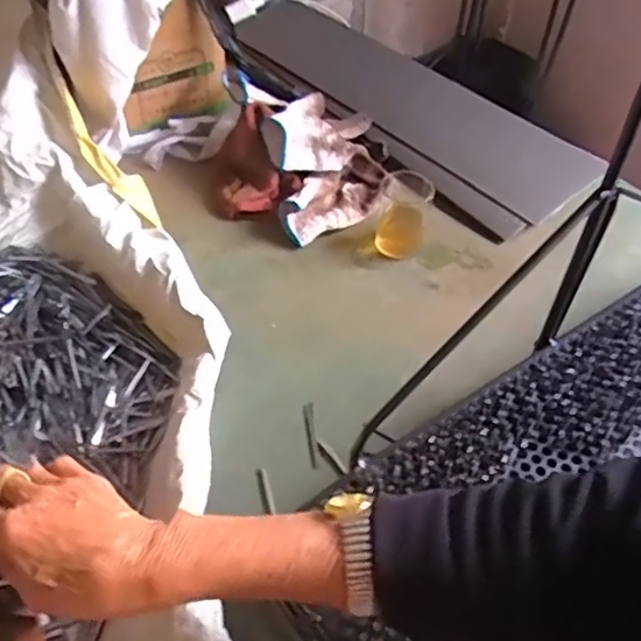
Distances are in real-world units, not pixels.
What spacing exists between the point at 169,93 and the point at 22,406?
1.599 feet

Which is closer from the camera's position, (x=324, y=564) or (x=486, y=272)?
(x=324, y=564)

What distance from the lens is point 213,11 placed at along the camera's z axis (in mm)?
822

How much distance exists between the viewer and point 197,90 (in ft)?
2.984

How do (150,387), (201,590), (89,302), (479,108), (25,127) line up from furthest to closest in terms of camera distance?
1. (479,108)
2. (25,127)
3. (89,302)
4. (150,387)
5. (201,590)

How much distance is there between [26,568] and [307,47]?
0.997m

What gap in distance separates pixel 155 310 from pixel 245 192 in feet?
0.754

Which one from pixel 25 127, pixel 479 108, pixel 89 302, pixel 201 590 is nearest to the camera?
pixel 201 590

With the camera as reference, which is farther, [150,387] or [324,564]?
[150,387]

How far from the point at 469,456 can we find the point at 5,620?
33.4 centimetres

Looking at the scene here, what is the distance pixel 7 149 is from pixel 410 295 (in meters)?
0.482

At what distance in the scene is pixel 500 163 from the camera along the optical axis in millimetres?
1086

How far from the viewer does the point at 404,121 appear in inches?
43.98

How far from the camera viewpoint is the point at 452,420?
52.0 cm

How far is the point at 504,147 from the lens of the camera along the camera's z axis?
1051 millimetres

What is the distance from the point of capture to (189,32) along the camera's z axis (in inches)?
33.24

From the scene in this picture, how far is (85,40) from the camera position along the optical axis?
2.529ft

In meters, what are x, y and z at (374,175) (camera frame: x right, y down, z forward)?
(0.069, -0.187, 0.854)

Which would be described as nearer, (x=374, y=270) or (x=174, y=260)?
(x=174, y=260)

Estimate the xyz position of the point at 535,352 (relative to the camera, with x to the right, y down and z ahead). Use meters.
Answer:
(0.184, 0.028, 0.578)

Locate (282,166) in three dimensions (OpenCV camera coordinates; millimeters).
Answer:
(-48, -192, 812)

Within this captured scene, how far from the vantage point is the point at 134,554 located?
1.133 feet

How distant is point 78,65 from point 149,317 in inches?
14.35
